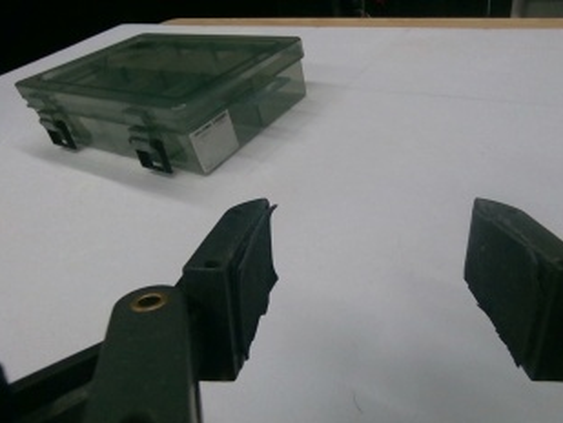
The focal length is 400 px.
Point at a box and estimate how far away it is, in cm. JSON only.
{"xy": [166, 99], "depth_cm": 24.1}
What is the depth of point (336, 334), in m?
0.159
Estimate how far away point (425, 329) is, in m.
0.155
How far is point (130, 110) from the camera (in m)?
0.247
